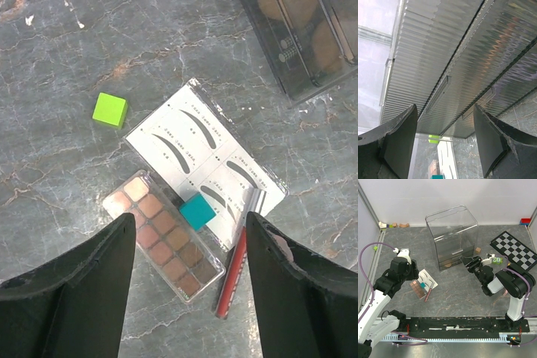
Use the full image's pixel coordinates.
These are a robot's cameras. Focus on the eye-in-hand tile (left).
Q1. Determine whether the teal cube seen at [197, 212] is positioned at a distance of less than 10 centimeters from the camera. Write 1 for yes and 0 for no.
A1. 0

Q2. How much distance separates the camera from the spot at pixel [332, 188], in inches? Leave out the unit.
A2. 13

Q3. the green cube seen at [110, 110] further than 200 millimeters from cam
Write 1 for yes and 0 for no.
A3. 1

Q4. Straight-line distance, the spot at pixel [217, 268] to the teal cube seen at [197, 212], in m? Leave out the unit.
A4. 0.06

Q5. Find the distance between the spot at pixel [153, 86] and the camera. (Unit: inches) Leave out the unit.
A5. 13

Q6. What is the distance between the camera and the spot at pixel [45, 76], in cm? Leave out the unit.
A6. 31

